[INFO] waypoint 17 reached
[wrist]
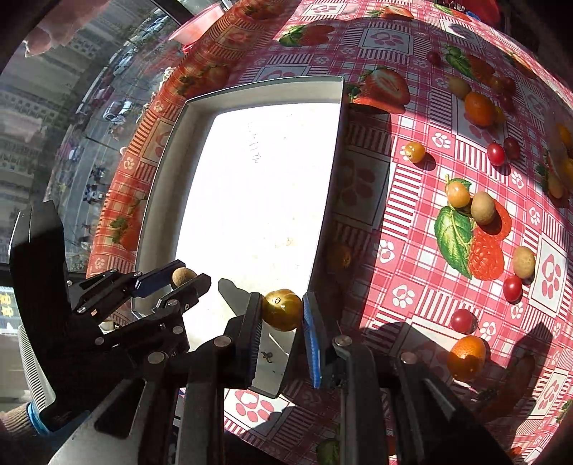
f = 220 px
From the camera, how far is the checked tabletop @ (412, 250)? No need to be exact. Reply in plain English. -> I'd say 16 cm.
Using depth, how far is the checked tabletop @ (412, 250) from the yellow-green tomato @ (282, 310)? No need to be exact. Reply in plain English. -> Around 12 cm.
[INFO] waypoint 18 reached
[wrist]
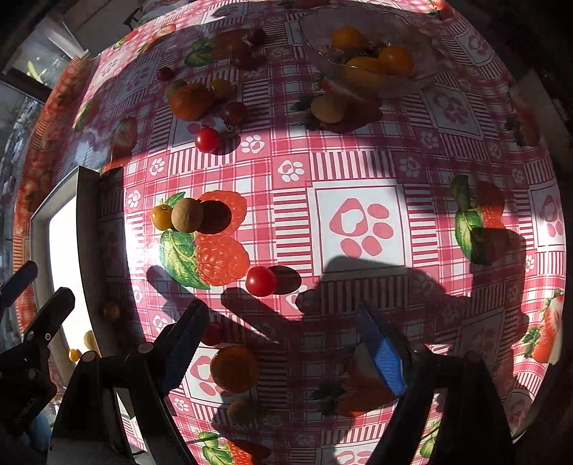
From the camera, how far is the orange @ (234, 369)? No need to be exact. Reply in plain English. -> 13 cm, roughly.
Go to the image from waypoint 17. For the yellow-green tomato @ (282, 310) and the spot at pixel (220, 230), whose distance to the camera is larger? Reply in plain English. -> It's the spot at pixel (220, 230).
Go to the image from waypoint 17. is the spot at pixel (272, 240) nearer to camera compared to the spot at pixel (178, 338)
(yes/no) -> No
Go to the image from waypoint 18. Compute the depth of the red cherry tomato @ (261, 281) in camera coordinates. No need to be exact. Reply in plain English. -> 14 cm, roughly.
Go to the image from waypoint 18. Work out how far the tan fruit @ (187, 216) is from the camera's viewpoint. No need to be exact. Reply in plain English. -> Estimated at 15 cm.
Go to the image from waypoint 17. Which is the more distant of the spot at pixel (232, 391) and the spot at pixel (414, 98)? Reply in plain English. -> My answer is the spot at pixel (232, 391).
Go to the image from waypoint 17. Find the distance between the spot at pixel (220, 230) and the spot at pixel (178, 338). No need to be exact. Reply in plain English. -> About 13 cm, straight-line.
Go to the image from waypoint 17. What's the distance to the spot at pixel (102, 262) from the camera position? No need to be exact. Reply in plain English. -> Somewhere near 25 cm.
